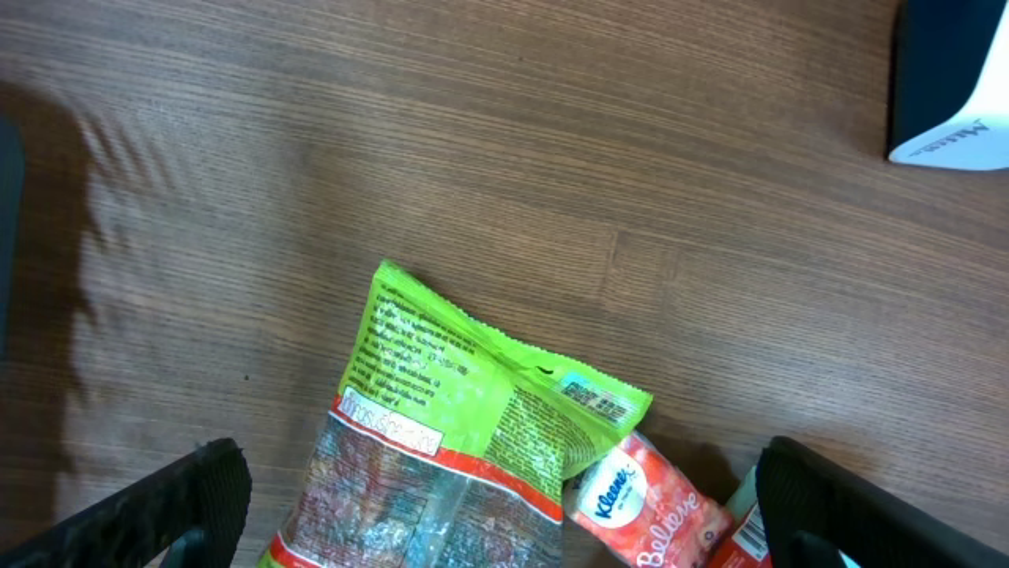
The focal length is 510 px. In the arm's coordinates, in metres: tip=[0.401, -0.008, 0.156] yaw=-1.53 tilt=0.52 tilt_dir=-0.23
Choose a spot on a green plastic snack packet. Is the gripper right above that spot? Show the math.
Green plastic snack packet: at (475, 417)
Where the gripper would land: (458, 374)
Gap right in the image ~ 0.008 m
Gap up in the image ~ -0.018 m
Image right, in the arm's axes = (cos(yaw), sin(yaw)) = (cos(-1.53), sin(-1.53)) = (0.041, -0.999)
Image up, in the arm's axes = (-sin(yaw), cos(yaw)) = (0.999, 0.041)
Move = gap right * image right + gap up * image up = 0.008 * (0.041, -0.999) + (-0.018) * (0.999, 0.041) = (-0.018, -0.009) m
New position = tip + move = (0.401, -0.008) + (-0.018, -0.009) = (0.383, -0.017) m
Distance to move = sqrt((-0.018)**2 + (-0.009)**2) = 0.02012 m
Lined up (within 0.02 m)? 0.02012 >= 0.02, so no
